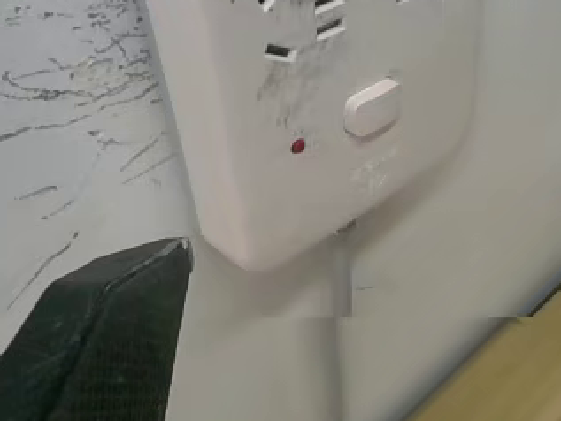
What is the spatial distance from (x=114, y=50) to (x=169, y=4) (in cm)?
2.0

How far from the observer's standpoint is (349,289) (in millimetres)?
260

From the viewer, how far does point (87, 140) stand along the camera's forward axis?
0.518ft

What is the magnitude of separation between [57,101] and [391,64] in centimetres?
7.7

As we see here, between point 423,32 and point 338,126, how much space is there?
0.033m

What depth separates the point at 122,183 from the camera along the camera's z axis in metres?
0.168

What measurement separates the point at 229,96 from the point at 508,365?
278 mm

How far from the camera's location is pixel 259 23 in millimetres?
140

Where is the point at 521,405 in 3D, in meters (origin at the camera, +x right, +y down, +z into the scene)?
(0.123, 0.100, 0.347)

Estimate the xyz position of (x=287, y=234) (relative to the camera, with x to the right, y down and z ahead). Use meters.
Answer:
(0.002, 0.006, 0.176)

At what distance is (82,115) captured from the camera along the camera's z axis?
0.155m

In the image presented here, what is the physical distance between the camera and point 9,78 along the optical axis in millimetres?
143

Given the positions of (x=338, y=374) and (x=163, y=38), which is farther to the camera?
(x=338, y=374)

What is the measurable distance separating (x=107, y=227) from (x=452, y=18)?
101 millimetres

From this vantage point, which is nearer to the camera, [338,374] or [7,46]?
[7,46]

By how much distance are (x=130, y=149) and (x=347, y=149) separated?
52 mm

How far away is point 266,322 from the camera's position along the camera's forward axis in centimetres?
23.1

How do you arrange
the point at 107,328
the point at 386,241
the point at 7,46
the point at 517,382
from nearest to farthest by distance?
the point at 107,328 < the point at 7,46 < the point at 386,241 < the point at 517,382

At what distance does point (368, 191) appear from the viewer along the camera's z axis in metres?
0.191

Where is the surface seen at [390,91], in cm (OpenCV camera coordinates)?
(2.8, -3.0, 17.5)

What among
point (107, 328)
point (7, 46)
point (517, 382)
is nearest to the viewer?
point (107, 328)

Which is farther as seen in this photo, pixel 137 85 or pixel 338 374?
pixel 338 374

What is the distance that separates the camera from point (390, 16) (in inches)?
6.39
